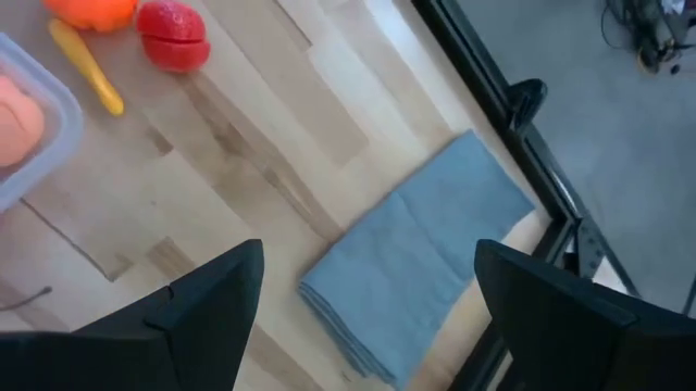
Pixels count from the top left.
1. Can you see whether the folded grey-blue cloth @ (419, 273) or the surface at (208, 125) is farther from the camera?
The folded grey-blue cloth @ (419, 273)
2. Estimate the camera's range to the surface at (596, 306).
Approximately 0.066 meters
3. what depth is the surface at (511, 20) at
Approximately 1.729 meters
